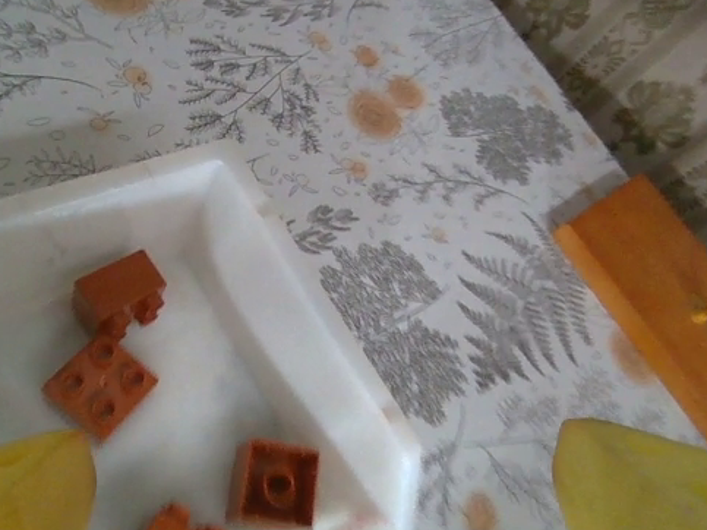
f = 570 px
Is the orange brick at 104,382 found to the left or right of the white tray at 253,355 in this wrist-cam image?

left

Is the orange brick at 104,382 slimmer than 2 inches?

yes

